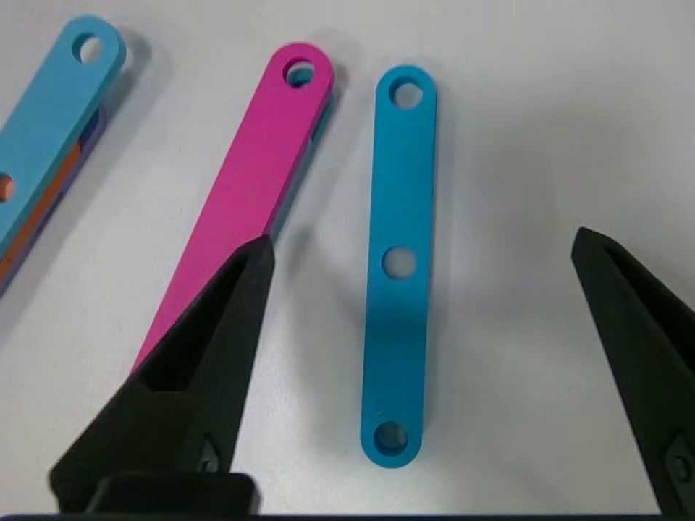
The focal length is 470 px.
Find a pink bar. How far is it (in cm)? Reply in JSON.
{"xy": [285, 107], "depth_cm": 13.7}
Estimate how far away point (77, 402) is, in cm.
14.7
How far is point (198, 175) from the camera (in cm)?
15.0
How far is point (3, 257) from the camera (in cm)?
14.4
